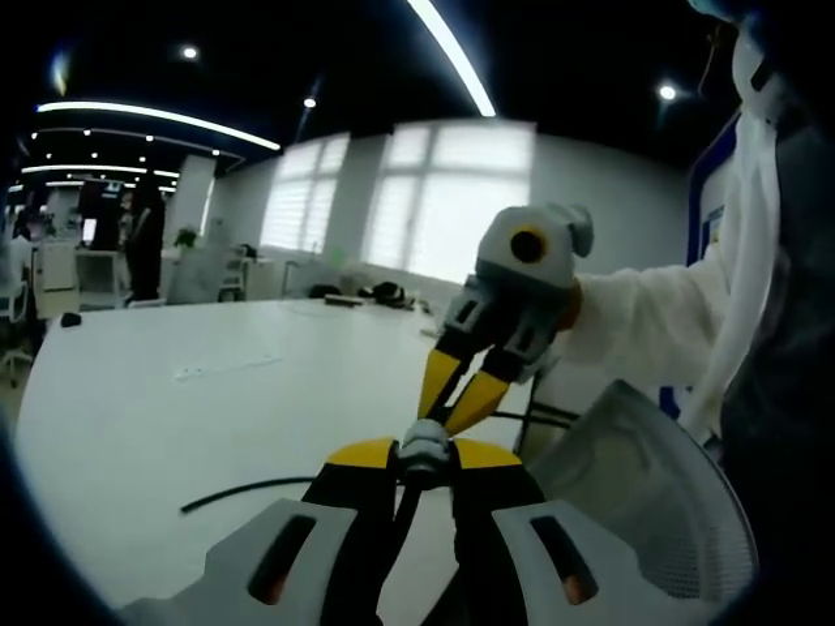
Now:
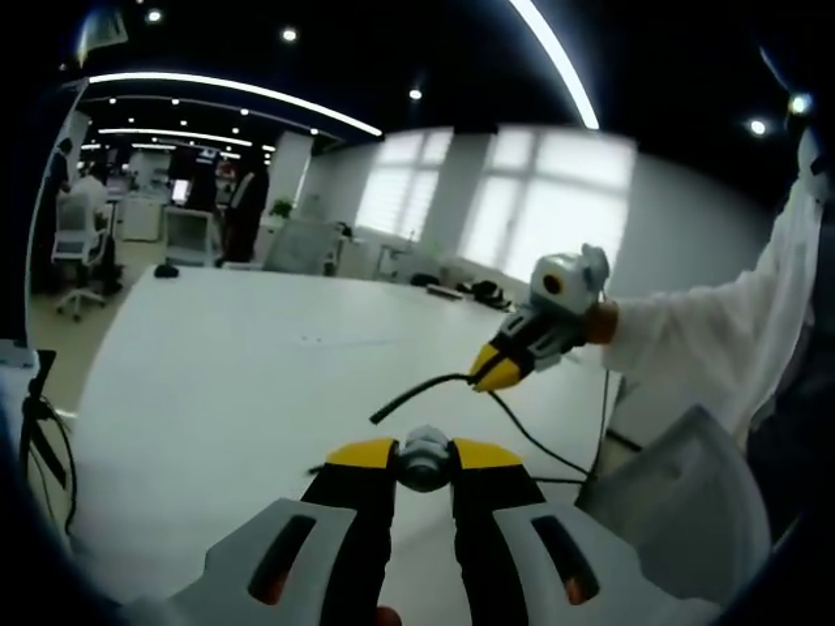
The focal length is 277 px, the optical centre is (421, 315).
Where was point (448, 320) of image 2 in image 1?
[348, 327]
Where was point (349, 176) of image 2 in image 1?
[250, 196]
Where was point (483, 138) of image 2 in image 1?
[379, 140]
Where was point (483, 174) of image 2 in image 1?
[380, 175]
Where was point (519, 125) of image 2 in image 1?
[416, 123]
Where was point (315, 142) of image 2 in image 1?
[217, 164]
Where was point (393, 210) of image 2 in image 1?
[294, 225]
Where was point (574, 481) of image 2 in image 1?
hidden
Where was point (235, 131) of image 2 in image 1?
[142, 159]
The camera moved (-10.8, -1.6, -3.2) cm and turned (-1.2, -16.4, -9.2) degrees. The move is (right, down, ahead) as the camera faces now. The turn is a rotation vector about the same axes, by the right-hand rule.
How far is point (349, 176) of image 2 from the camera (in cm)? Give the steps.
Match in image 1: (250, 196)
Lens distortion: too large to triangulate
Depth ≈ 454.9 cm
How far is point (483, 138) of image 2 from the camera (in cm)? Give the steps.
Match in image 1: (379, 140)
Lens distortion: too large to triangulate
Depth ≈ 276.4 cm
